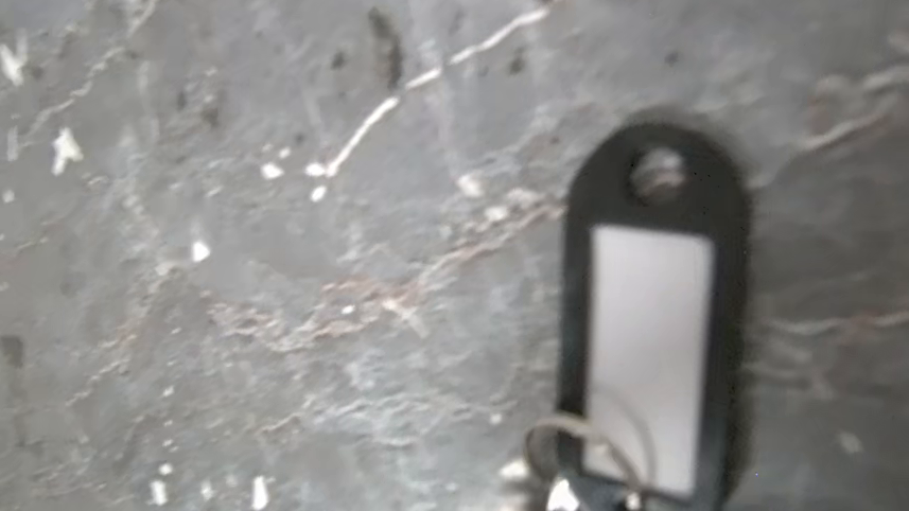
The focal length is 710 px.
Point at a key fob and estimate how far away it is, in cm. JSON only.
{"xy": [659, 196], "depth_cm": 8.3}
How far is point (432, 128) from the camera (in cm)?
9.8
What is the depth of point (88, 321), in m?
0.160
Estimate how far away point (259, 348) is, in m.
0.129
